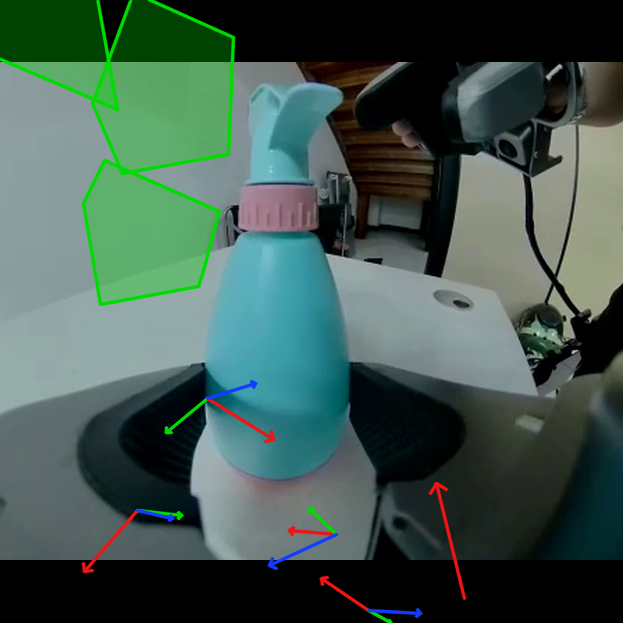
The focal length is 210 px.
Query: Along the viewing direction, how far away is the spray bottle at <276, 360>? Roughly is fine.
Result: 7 cm.
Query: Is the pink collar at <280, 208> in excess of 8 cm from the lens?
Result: Nope.
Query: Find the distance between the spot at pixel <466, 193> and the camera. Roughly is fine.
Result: 116 cm.
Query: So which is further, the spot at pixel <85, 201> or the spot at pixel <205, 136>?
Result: The spot at pixel <205, 136>.
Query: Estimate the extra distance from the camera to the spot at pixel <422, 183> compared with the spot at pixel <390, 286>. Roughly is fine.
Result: 205 cm.
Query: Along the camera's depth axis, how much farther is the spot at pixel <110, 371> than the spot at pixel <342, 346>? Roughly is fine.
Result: 7 cm.
